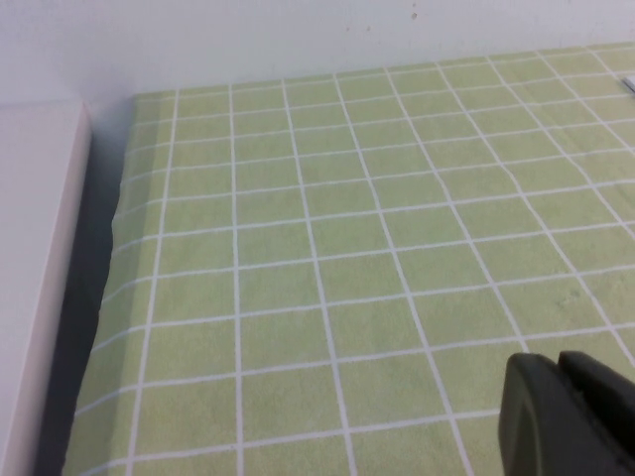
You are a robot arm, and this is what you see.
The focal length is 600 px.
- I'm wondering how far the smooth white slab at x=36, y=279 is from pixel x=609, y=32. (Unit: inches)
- They're about 23.0 inches apart.
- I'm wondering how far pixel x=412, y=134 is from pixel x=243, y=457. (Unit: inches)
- They're about 12.5 inches apart.
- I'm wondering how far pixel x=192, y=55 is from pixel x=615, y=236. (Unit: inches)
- They're about 15.8 inches apart.
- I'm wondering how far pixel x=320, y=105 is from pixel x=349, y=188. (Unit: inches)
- They're about 5.3 inches apart.
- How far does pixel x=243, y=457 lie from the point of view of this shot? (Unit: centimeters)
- 28.9 centimeters.
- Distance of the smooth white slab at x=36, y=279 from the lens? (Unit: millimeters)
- It's about 401 millimeters away.
